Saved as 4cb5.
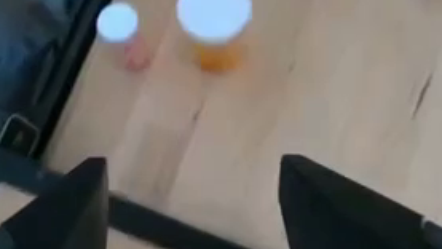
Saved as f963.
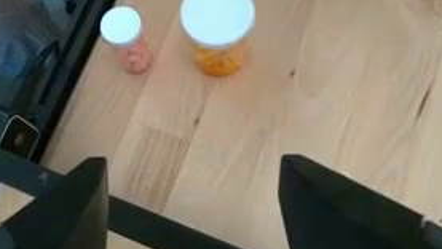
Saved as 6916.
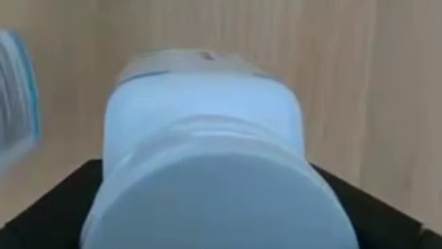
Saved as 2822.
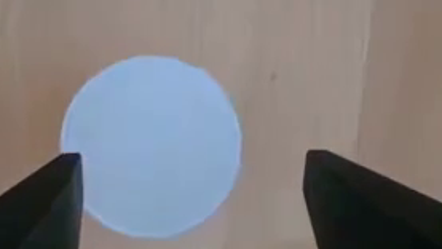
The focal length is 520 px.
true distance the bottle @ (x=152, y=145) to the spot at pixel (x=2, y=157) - 0.08 m
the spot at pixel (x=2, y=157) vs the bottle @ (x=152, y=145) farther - the spot at pixel (x=2, y=157)
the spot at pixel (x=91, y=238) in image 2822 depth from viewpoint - 0.19 m
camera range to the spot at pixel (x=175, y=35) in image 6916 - 0.20 m
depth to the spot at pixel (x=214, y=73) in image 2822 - 0.20 m
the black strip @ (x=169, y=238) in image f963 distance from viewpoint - 0.17 m
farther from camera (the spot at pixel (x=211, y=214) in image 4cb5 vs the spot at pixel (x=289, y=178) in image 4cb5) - the spot at pixel (x=211, y=214) in image 4cb5
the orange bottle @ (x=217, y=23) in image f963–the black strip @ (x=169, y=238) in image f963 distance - 0.17 m
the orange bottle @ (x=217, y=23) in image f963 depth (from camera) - 0.31 m
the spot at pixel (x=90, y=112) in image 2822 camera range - 0.12 m
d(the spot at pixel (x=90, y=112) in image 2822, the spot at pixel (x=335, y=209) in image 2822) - 0.06 m
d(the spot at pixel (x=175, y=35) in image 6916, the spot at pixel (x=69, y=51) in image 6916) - 0.04 m
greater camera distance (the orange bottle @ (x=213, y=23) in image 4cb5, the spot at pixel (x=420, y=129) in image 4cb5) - the spot at pixel (x=420, y=129) in image 4cb5
